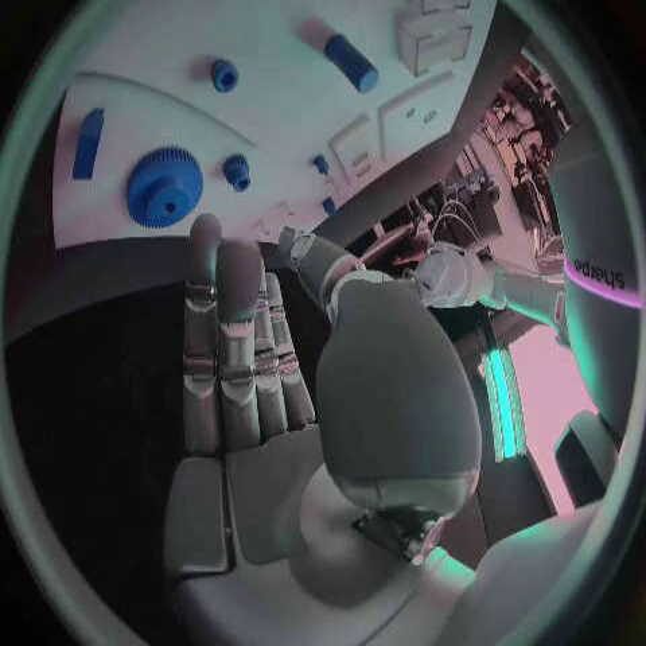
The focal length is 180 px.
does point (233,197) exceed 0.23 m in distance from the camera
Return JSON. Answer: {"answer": false}
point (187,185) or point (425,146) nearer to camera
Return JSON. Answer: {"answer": "point (187,185)"}
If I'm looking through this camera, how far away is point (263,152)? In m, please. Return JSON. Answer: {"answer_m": 0.133}
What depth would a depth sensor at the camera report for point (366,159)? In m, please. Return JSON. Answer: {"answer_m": 0.211}
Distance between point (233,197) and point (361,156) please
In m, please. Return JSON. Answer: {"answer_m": 0.168}
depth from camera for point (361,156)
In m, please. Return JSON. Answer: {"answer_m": 0.201}
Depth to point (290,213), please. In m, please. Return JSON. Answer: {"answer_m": 0.259}
